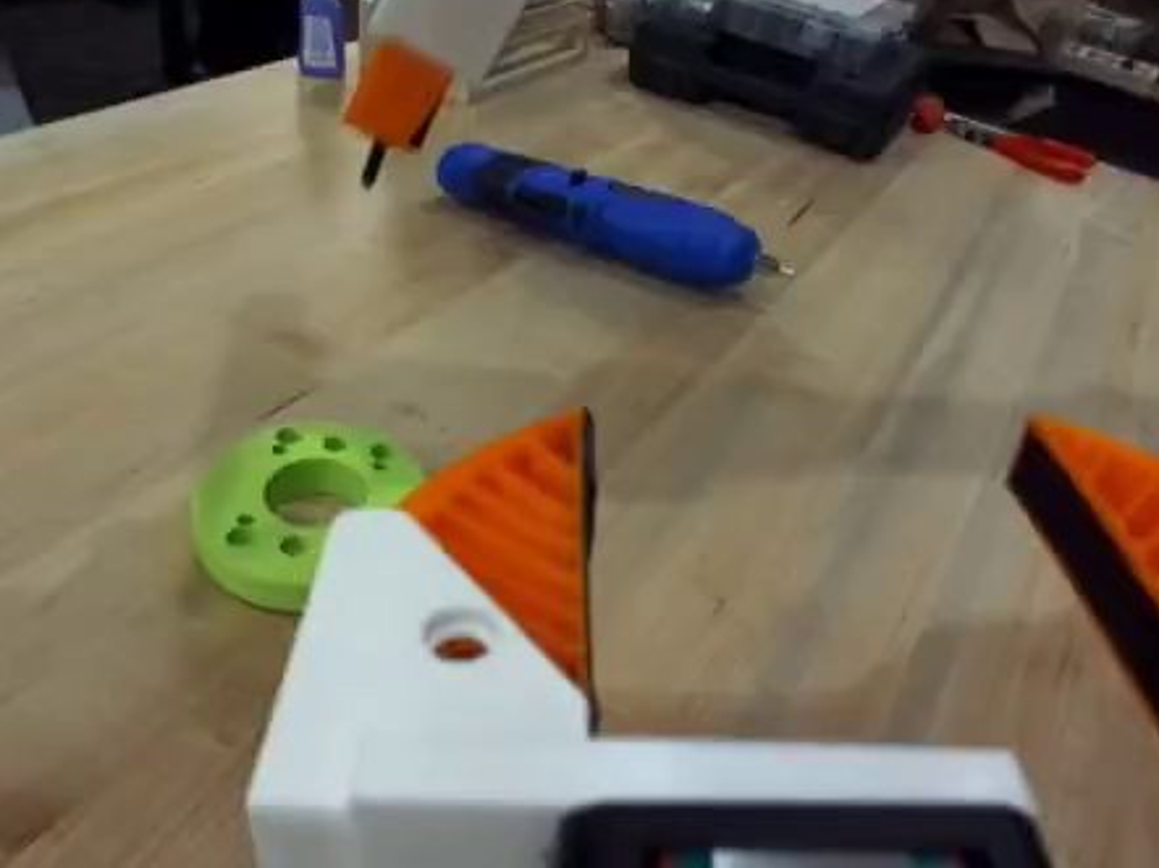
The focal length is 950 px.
[request] Can u tell how long the screwdriver at (672, 237) is
A rough figure will do.
[reply] 23 centimeters
[request] Which of these is closer to the viewer: the lime-green disc at (310, 465) or the screwdriver at (672, 237)?
[reply] the lime-green disc
[request] Can you estimate how wide the screwdriver at (672, 237) actually is? A rough figure will do.
[reply] 4 centimeters
[request] What's the distance between the screwdriver at (672, 237) and the lime-green disc at (310, 465)? A rough figure will do.
[reply] 27 centimeters
